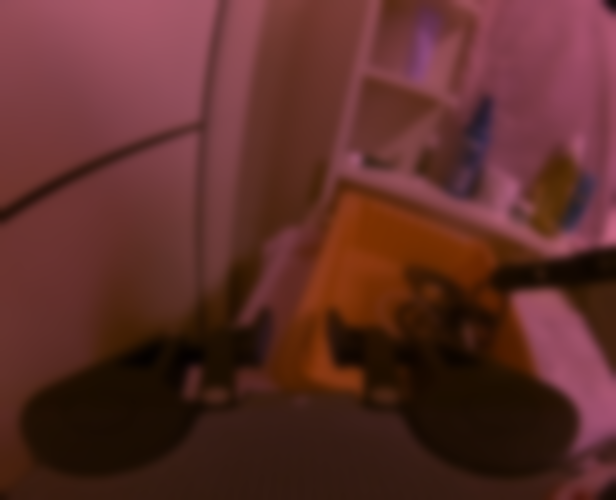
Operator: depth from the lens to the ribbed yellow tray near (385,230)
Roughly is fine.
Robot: 34 centimetres
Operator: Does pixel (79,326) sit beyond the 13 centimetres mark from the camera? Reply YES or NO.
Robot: YES
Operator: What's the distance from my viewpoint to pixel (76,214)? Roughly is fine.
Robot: 23 centimetres
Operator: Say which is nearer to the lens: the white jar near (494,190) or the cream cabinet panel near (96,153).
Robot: the cream cabinet panel
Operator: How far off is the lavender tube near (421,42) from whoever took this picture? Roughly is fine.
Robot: 26 centimetres
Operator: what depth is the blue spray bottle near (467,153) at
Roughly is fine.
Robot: 32 centimetres
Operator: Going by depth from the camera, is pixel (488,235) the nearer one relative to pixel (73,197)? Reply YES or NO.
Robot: NO
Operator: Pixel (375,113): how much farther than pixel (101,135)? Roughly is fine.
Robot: 15 centimetres
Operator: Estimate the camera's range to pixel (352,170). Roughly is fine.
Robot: 34 centimetres
